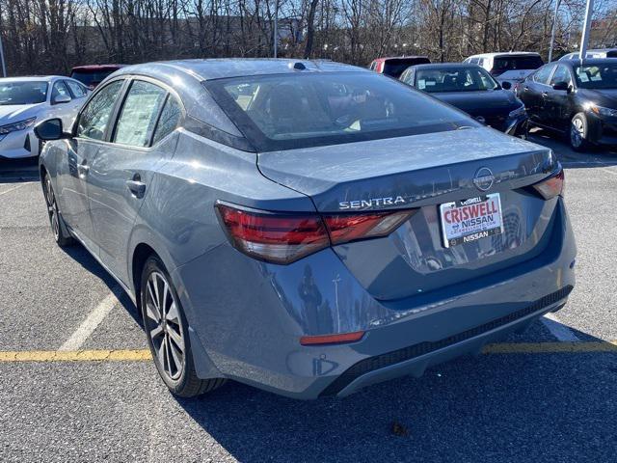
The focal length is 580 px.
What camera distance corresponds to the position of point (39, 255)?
536cm

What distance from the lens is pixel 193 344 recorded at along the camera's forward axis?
2578mm

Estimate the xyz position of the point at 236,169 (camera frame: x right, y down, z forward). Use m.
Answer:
(-0.30, -0.26, 2.43)

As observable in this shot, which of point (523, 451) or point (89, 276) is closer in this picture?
point (523, 451)

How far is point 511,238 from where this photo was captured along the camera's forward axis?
2529mm

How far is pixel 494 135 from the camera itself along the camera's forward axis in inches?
113

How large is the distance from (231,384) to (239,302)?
3.26 ft

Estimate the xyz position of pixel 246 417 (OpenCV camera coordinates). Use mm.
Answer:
(-301, 898, 2811)

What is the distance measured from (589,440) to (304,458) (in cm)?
125

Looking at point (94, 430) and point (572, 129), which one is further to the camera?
point (572, 129)

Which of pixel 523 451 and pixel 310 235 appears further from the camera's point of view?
pixel 523 451

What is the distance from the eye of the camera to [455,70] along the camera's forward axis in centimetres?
1087

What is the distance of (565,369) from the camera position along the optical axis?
10.2 ft

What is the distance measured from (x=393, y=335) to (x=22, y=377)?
220 centimetres

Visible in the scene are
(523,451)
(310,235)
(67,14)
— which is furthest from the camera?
(67,14)

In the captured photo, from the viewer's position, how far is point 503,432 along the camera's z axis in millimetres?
2621

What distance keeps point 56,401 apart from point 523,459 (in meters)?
2.26

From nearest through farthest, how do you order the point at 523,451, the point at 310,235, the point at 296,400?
the point at 310,235
the point at 523,451
the point at 296,400

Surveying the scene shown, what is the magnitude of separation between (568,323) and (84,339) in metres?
3.06

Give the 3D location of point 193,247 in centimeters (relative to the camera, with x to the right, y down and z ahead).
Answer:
(-48, 7, 244)

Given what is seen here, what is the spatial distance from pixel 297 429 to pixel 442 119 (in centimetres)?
177

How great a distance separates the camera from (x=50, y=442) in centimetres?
265

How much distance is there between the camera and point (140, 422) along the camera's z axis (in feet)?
9.14
